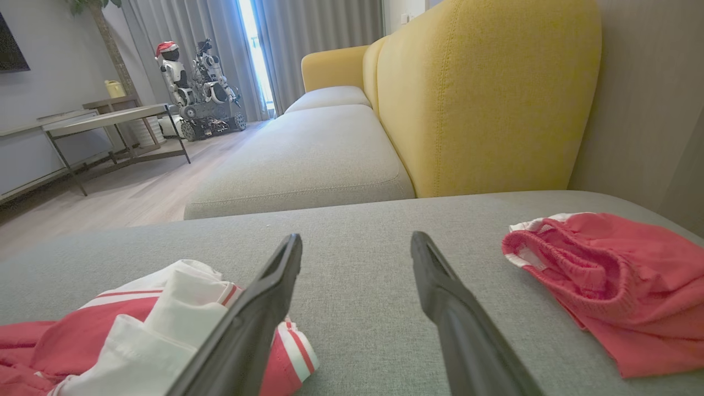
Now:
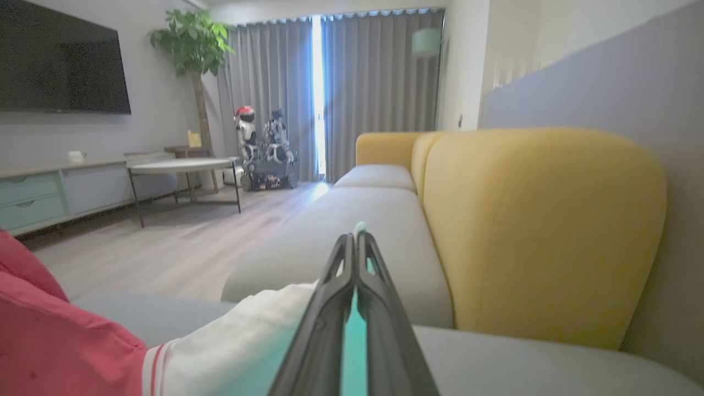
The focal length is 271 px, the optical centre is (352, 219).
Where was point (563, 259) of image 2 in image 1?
[509, 112]
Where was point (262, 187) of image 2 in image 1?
[207, 133]
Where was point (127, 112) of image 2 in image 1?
[24, 68]
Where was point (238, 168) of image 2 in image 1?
[176, 117]
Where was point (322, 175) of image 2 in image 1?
[271, 110]
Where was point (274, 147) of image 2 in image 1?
[210, 86]
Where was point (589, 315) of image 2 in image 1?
[535, 167]
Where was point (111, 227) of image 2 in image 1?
[51, 202]
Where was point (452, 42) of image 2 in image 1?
out of view
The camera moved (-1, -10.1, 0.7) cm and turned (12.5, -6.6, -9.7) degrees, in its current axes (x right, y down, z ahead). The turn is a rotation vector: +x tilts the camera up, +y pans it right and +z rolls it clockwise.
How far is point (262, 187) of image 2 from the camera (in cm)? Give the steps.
In image 1: (207, 133)
Lens distortion: small
Corrected for the turn = (207, 133) rotated by (-12.5, 6.6, 9.7) degrees = (261, 179)
Disparity in y = 179 - 187 = -8 px, too small to triangulate
Depth ≈ 334.1 cm
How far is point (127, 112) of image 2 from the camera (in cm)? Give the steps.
In image 1: (24, 68)
Lens distortion: too large to triangulate
Depth ≈ 238.7 cm
